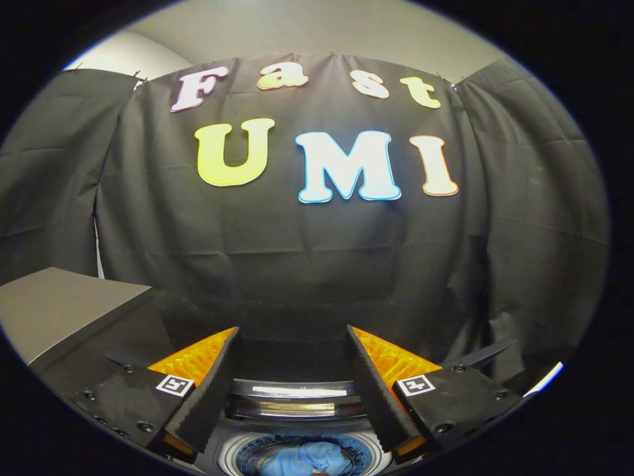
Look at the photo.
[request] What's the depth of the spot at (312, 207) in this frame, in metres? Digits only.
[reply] 0.73
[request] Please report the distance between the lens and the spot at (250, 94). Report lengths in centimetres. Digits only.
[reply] 71
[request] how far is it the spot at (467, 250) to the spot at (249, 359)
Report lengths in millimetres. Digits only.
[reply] 1054
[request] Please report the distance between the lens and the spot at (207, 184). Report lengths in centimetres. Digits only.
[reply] 72
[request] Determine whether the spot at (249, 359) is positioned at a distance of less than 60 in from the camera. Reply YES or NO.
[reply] YES
